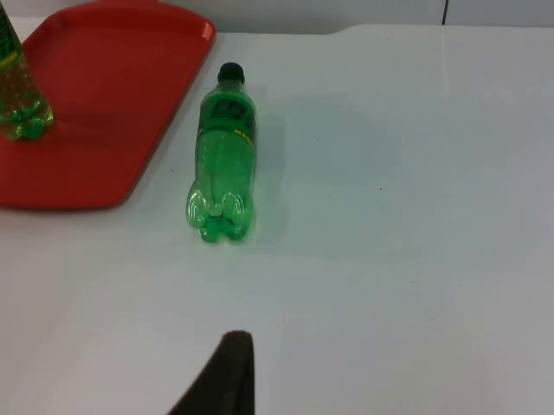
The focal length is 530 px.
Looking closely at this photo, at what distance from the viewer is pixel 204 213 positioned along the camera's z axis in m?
0.462

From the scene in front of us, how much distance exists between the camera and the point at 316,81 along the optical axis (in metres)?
0.652

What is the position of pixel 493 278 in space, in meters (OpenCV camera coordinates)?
(0.185, 0.048, 0.452)

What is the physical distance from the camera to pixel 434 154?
55.5 cm

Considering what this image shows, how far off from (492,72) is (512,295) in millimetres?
320

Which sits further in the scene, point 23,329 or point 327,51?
point 327,51

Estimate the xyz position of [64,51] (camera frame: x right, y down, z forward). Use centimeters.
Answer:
(-28.9, -23.5, 72.8)

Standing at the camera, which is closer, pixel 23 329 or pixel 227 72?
pixel 23 329

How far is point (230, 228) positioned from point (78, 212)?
0.558ft

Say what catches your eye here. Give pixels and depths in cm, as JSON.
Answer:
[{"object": "tray", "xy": [112, 104], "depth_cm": 64.3}]

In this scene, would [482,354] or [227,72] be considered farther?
[227,72]

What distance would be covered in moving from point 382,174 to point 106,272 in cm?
28.6

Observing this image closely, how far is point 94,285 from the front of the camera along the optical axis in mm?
474

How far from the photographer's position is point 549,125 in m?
0.572

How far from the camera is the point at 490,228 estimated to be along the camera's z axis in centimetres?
48.7

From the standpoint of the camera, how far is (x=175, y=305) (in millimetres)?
455

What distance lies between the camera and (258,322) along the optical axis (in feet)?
1.441

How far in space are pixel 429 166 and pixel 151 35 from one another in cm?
43.6
